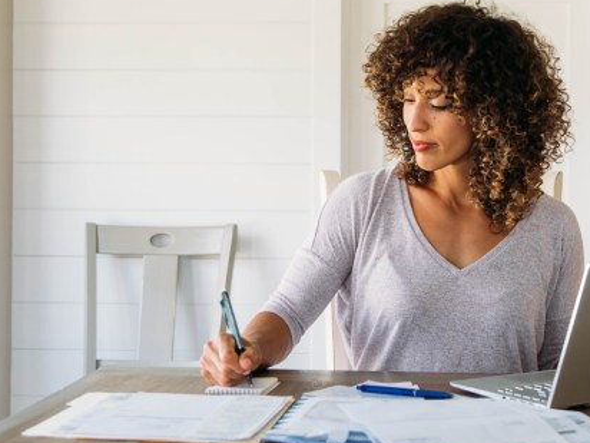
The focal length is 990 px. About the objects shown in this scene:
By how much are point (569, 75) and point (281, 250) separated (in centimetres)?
93

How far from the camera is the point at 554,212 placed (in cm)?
173

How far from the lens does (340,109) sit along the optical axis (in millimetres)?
2669

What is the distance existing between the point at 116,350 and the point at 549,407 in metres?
1.82

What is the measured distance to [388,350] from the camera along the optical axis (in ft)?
5.39

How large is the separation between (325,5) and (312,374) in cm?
151

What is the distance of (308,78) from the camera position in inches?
106

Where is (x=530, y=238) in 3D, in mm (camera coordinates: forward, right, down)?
(1676, 401, 29)

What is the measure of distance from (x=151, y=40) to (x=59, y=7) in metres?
0.27

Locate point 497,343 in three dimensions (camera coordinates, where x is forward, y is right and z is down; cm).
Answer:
(161, 33, 20)

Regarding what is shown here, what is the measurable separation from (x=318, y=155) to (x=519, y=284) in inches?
44.6

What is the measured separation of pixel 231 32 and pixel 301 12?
199 mm

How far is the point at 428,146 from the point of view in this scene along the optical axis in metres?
1.66

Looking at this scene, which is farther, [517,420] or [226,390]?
[226,390]

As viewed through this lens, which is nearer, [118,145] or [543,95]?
[543,95]

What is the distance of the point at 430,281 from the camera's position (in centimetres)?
162

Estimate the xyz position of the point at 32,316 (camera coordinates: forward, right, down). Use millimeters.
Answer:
(2789, -734, 264)

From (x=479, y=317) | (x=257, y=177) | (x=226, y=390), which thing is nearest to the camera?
(x=226, y=390)

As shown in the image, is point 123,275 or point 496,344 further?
point 123,275

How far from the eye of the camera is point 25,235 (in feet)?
9.14

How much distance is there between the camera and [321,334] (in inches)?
106

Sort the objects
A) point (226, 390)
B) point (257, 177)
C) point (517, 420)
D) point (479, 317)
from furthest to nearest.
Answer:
point (257, 177) > point (479, 317) > point (226, 390) > point (517, 420)

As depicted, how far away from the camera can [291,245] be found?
8.87ft
